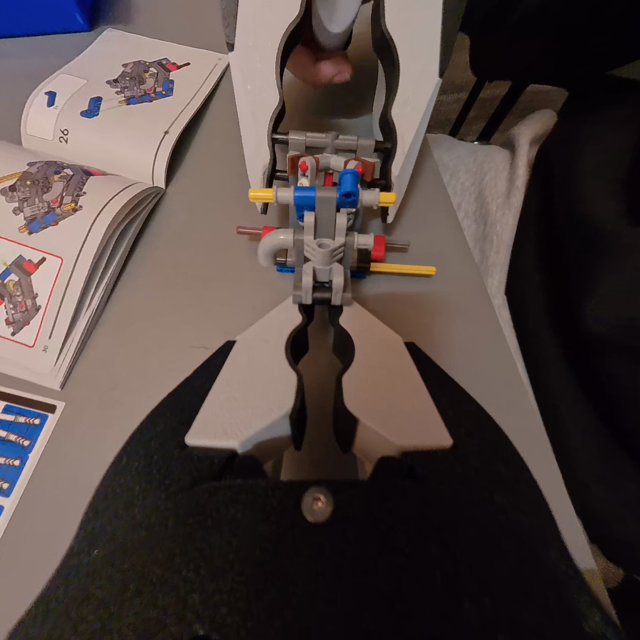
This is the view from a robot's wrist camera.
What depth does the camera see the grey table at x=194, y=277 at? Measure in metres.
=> 0.166 metres.
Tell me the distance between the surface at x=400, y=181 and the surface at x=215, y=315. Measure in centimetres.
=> 12.7 centimetres.
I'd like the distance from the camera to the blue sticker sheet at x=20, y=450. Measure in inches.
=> 5.4 inches.
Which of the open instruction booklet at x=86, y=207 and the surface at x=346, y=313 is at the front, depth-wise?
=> The surface at x=346, y=313.
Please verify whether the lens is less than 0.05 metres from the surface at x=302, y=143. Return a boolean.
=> False
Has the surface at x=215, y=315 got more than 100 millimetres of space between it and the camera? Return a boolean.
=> True
